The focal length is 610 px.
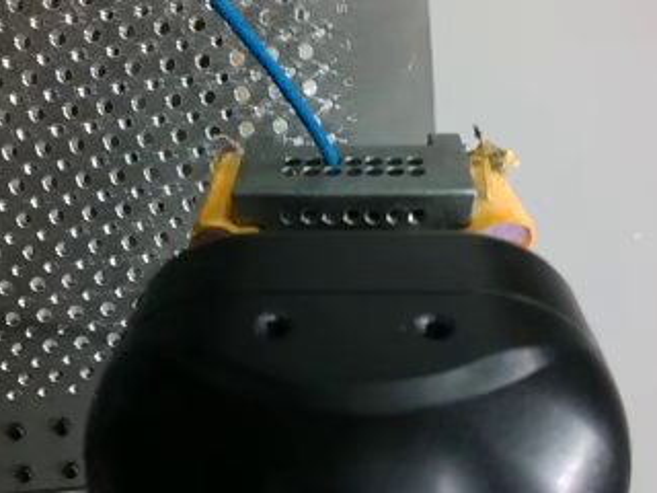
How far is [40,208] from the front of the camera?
1.223 ft

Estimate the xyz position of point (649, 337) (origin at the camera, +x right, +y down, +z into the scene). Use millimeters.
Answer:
(214, 61, 410)

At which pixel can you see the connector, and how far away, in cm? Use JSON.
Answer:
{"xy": [350, 190], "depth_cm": 11.9}

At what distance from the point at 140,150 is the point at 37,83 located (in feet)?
0.224

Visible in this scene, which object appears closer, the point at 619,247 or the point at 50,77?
the point at 50,77

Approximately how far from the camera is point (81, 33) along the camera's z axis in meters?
0.354

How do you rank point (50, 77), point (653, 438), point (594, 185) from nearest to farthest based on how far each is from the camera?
point (50, 77) < point (594, 185) < point (653, 438)

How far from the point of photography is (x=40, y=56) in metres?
0.358

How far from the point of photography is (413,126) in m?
0.369

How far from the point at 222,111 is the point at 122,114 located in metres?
0.059

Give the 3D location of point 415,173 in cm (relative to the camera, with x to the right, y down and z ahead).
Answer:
(1.8, -1.5, 12.5)

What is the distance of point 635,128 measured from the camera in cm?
37.6

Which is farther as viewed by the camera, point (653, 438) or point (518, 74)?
point (653, 438)

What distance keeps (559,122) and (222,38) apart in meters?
0.207

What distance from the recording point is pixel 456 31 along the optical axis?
361 mm

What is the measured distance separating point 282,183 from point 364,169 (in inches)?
0.67

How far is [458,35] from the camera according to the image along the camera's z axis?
0.362 meters

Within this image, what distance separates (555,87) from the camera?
14.55 inches
